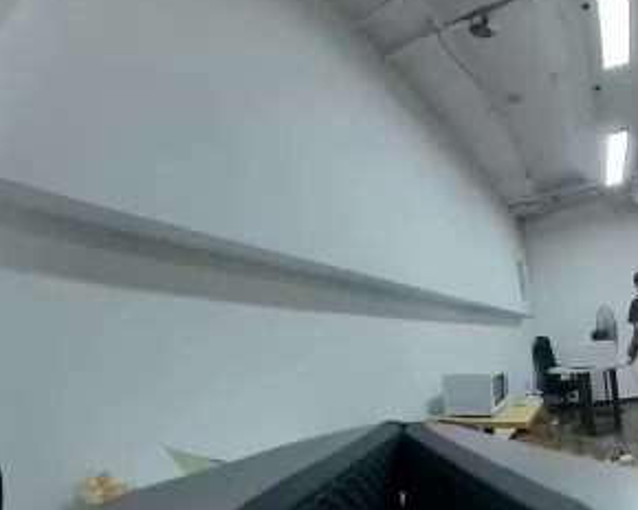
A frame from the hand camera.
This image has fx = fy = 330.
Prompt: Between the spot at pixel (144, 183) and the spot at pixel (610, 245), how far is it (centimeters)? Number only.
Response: 537

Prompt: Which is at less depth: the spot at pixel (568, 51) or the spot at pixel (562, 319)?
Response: spot at pixel (568, 51)

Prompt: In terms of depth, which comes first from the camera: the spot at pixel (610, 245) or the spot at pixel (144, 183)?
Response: spot at pixel (144, 183)

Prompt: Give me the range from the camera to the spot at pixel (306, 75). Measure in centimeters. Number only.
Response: 136

